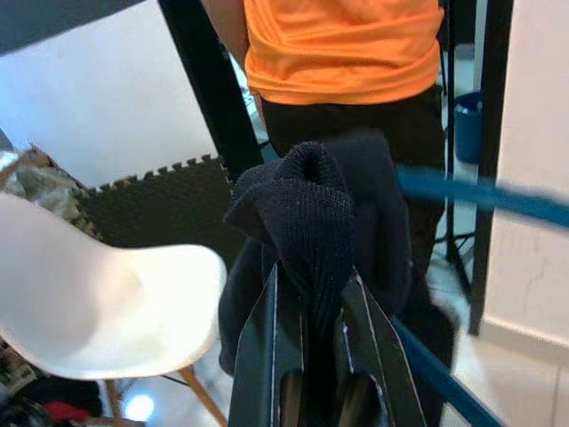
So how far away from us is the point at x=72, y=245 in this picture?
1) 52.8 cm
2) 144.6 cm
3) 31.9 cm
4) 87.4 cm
4) 87.4 cm
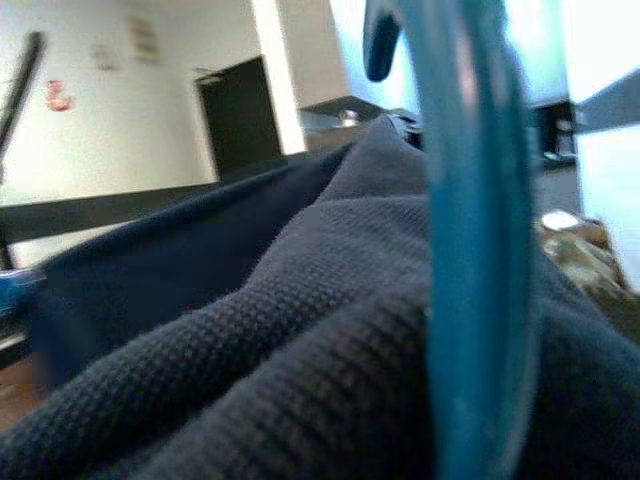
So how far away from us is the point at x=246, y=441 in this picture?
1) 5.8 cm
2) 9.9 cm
1) 5.8 cm
